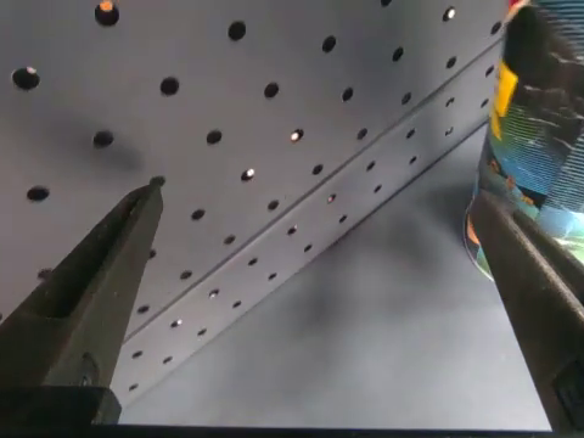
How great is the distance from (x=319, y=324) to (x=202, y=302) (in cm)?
6.3

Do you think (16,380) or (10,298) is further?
(10,298)

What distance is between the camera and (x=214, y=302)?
209mm

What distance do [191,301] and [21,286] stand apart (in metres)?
0.078

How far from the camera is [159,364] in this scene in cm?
22.2

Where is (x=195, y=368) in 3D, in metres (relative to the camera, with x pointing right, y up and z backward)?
(-0.056, -0.086, -0.230)

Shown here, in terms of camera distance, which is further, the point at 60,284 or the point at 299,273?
the point at 299,273

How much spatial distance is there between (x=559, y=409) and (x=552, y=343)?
1.3cm

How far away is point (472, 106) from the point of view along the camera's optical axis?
214mm

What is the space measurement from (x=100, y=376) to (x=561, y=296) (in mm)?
101

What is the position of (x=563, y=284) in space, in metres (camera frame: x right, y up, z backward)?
(0.060, -0.014, -0.088)

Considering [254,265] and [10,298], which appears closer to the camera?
[10,298]

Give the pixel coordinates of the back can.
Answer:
[583, 134]

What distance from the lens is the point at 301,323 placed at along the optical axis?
218 millimetres

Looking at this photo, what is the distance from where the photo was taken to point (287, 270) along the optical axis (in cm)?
22.7

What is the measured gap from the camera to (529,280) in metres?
0.096

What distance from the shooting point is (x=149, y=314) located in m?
0.186

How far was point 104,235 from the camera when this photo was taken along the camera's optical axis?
0.098m
